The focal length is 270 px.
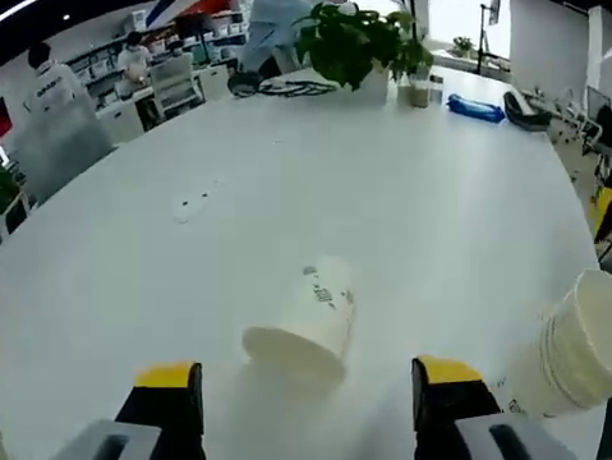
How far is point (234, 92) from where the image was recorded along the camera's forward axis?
891mm

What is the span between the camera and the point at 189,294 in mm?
259

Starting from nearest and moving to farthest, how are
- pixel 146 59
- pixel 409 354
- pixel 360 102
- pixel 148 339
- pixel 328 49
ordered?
1. pixel 409 354
2. pixel 148 339
3. pixel 328 49
4. pixel 360 102
5. pixel 146 59

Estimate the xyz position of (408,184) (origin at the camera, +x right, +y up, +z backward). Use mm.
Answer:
(149, 67, -372)

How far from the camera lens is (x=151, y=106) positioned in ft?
7.075

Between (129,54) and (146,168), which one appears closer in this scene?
(146,168)

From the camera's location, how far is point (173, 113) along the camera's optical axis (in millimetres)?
2349

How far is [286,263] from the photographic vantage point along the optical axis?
28.1cm

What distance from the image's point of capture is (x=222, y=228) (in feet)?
1.102

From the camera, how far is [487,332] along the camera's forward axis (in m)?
0.192

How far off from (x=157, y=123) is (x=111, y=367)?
2.753 m

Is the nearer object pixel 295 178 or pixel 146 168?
pixel 295 178

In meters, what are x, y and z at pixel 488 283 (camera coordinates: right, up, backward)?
(0.191, -0.053, -0.231)

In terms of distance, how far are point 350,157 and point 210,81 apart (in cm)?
282.7

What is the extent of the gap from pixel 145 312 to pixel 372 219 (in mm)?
284

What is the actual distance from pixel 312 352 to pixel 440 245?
0.646 feet

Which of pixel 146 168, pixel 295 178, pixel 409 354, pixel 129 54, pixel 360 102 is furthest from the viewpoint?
pixel 129 54

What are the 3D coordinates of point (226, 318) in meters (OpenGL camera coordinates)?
(-0.074, -0.083, -0.235)

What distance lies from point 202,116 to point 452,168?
0.747m

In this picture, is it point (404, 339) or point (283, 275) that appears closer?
point (404, 339)

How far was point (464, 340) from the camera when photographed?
19.2 cm

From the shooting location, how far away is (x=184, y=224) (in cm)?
35.2

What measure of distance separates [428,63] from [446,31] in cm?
450.2
